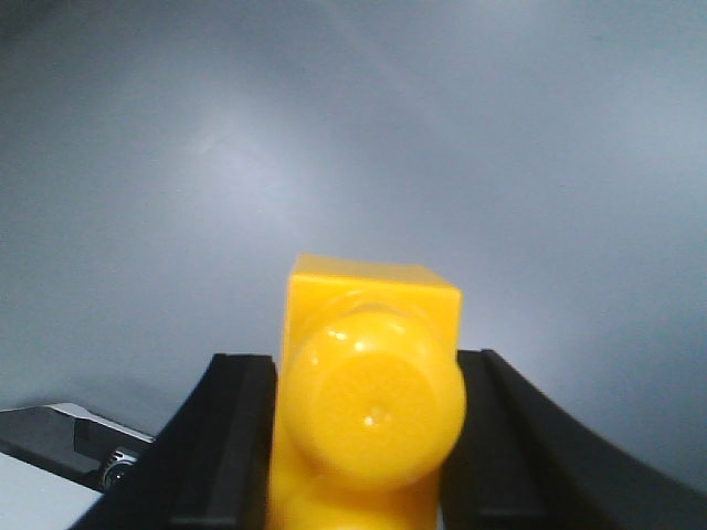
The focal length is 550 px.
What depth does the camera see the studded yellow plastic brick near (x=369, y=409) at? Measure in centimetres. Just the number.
9.4
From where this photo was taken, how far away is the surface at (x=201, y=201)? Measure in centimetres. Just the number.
106.2
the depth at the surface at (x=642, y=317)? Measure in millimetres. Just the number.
1132
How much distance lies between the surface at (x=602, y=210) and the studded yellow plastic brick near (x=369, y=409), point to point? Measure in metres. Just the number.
1.194
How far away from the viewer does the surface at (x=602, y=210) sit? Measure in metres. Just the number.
1.165
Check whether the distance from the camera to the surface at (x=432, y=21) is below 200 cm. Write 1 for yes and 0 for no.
1
